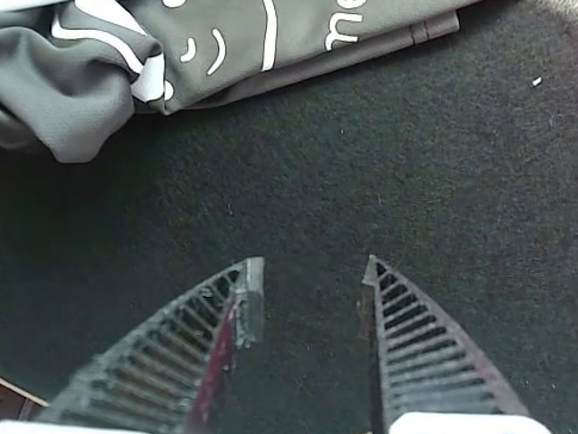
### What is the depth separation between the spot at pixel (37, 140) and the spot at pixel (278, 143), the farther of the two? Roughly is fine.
The offset in depth of the spot at pixel (278, 143) relative to the spot at pixel (37, 140) is 4cm.

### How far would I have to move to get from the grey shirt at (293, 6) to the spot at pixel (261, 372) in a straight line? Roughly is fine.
The actual distance between the grey shirt at (293, 6) and the spot at pixel (261, 372) is close to 16cm.

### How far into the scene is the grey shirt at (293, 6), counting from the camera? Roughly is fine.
From the viewpoint of this photo, the grey shirt at (293, 6) is 22cm away.

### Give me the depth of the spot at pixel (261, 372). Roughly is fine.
The distance from the camera to the spot at pixel (261, 372) is 26cm.

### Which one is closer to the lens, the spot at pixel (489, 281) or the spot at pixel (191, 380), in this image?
Of the spot at pixel (191, 380) and the spot at pixel (489, 281), the one nearer the lens is the spot at pixel (191, 380).

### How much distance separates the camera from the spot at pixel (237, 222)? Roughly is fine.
The camera sees the spot at pixel (237, 222) at a depth of 26cm.

